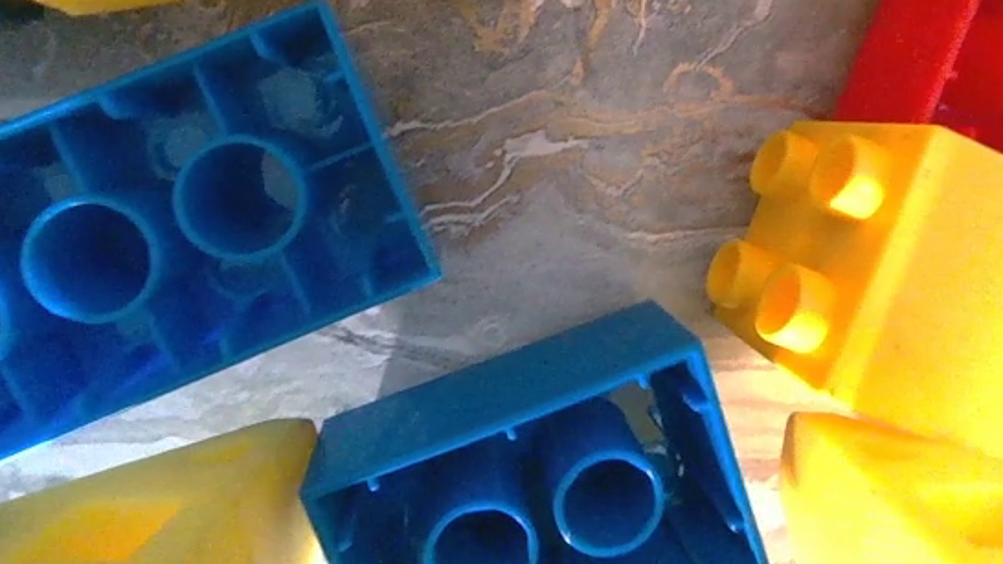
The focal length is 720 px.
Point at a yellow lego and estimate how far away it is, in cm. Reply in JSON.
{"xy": [915, 270], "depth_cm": 7.6}
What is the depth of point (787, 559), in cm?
11.3
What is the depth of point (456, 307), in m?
0.102
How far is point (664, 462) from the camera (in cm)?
10.1
